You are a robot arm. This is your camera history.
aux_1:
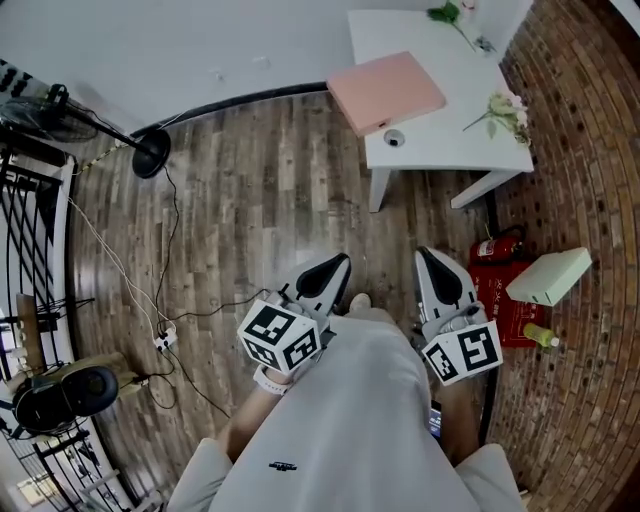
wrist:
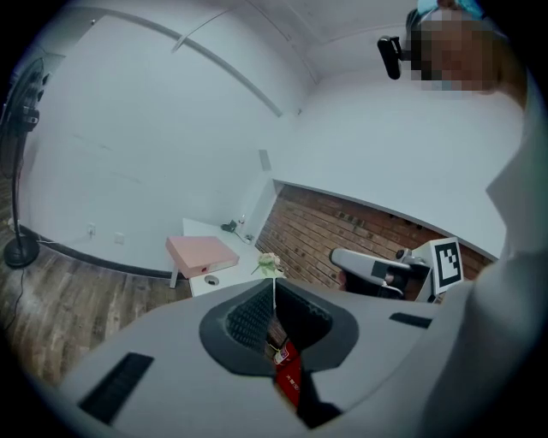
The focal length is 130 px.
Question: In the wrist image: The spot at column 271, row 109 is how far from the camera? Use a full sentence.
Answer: The distance from the camera to the spot at column 271, row 109 is 1.176 m.

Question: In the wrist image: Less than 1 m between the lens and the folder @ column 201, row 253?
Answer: Yes.

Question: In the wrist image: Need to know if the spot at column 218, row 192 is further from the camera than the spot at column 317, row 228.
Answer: Yes.

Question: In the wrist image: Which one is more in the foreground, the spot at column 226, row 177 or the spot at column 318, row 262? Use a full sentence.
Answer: Of the spot at column 226, row 177 and the spot at column 318, row 262, nearest the camera position is the spot at column 318, row 262.

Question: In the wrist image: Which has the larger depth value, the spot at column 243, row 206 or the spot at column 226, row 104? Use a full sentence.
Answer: Of the spot at column 243, row 206 and the spot at column 226, row 104, the one sitting further away is the spot at column 243, row 206.

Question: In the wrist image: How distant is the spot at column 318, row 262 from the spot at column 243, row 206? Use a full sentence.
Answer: The distance of the spot at column 243, row 206 from the spot at column 318, row 262 is about 0.932 m.

